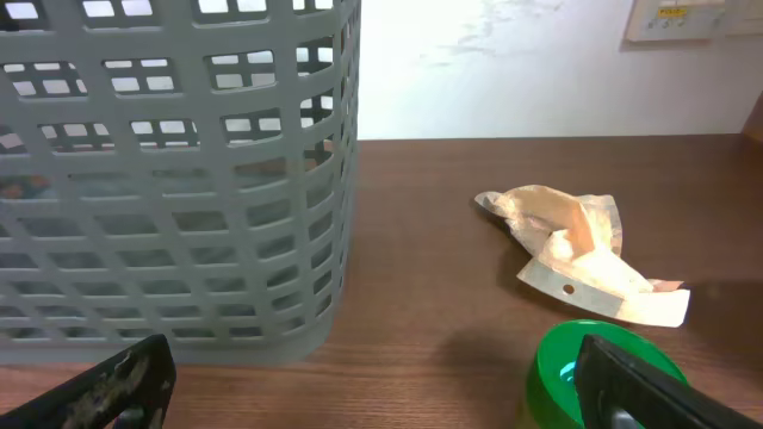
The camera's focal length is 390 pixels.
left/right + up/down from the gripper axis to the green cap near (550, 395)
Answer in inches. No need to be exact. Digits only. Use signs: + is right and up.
(3, -3)

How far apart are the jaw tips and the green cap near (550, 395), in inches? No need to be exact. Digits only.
4

